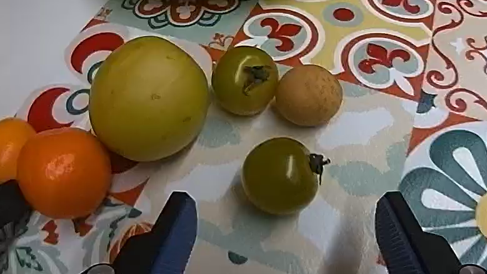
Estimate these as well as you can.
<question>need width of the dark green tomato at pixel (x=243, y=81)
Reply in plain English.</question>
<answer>For the dark green tomato at pixel (x=243, y=81), the width is 2.7 cm.</answer>
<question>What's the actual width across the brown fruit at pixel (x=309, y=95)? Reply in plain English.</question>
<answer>The brown fruit at pixel (x=309, y=95) is approximately 2.6 cm in width.</answer>
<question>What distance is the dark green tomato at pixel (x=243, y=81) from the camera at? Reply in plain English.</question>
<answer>The dark green tomato at pixel (x=243, y=81) sits 15.6 cm from the camera.</answer>
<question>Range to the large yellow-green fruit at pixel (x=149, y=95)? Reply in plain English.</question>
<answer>The distance from the camera to the large yellow-green fruit at pixel (x=149, y=95) is 13.3 cm.</answer>
